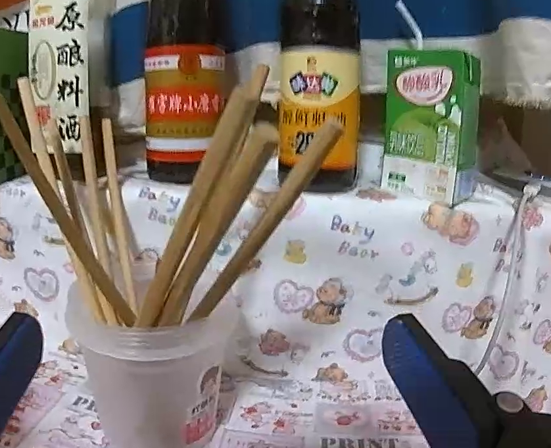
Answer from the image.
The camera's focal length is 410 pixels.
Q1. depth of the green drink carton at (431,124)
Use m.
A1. 0.26 m

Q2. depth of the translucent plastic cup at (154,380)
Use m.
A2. 0.18 m

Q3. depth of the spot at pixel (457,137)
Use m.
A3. 0.25 m

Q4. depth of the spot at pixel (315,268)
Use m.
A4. 0.28 m

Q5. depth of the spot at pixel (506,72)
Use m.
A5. 0.22 m

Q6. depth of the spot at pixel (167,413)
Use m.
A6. 0.20 m

